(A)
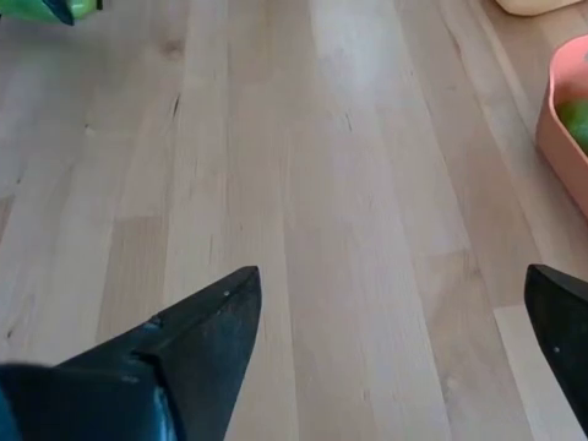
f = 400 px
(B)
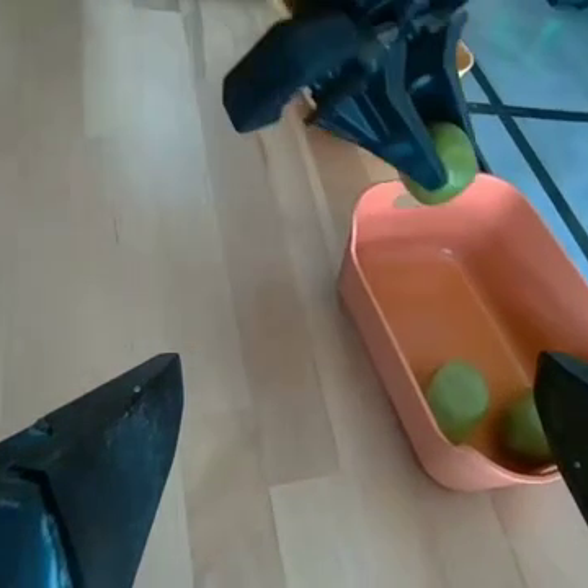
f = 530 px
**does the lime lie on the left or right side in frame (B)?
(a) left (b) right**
b

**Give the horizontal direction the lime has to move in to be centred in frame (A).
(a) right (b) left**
b

